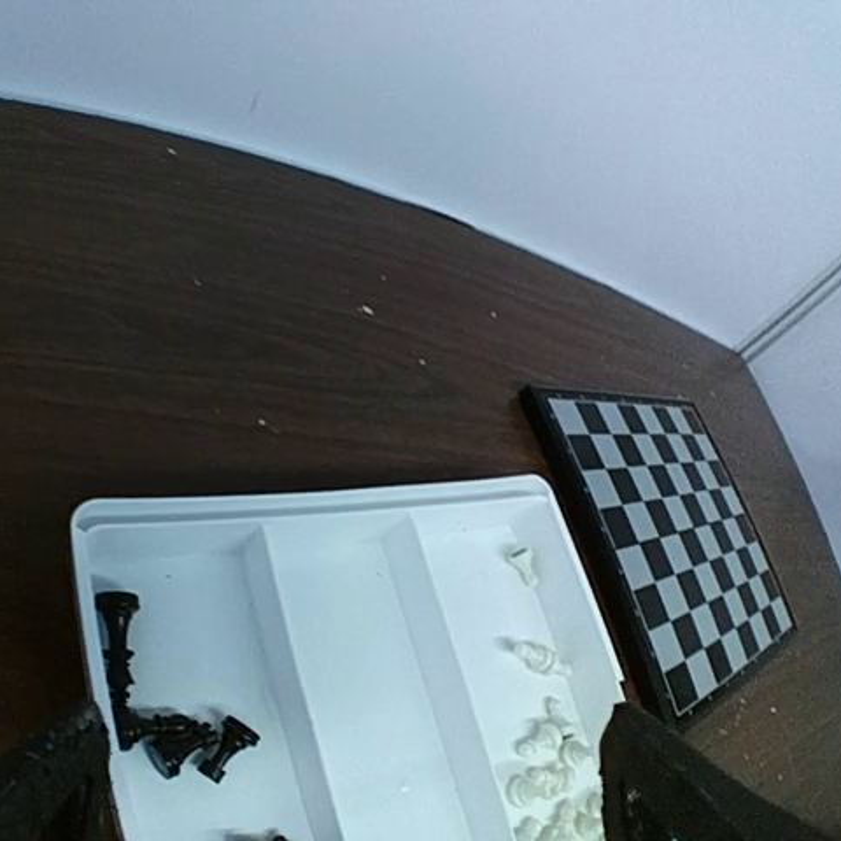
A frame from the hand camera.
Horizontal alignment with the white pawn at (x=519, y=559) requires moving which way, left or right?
right
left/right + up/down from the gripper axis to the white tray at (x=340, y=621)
7 mm left / 112 mm down
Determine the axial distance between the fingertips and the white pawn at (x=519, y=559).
222 mm
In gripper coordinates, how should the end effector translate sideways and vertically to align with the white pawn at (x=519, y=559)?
100 mm right / 123 mm down
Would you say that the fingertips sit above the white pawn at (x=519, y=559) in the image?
no
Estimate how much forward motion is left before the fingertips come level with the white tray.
157 mm
